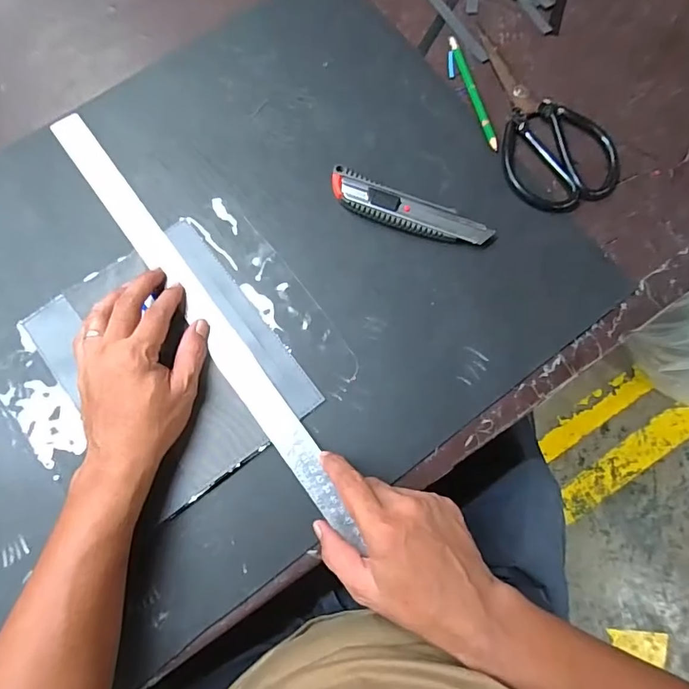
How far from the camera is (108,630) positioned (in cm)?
33.2

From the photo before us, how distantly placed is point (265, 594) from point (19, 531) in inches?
8.27

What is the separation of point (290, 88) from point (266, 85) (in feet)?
0.082

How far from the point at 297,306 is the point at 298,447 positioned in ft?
0.413

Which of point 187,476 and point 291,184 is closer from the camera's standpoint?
point 187,476

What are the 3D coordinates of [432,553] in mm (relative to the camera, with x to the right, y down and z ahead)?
(60, 141, 318)

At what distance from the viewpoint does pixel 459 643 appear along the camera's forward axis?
0.310 m

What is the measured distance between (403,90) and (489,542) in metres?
0.462

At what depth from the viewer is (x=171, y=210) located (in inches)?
17.67

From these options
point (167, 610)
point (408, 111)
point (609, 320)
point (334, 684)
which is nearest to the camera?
point (334, 684)

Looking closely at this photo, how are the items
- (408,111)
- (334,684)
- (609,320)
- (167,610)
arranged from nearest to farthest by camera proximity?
(334,684) < (167,610) < (609,320) < (408,111)

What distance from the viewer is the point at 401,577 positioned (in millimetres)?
314

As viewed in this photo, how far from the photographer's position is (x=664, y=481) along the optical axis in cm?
115.4

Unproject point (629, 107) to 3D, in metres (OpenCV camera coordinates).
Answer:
(0.292, -0.244, 0.485)

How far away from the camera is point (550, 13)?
0.507 m

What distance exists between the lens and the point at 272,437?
39.7 centimetres

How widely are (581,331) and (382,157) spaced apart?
249mm

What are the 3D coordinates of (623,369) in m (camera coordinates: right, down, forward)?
(0.717, 0.065, 1.214)

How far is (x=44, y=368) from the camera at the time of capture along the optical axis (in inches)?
16.50

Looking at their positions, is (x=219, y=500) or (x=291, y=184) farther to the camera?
(x=291, y=184)

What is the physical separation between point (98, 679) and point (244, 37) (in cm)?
58.0

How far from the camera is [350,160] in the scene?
0.462m

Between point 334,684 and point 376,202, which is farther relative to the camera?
point 376,202
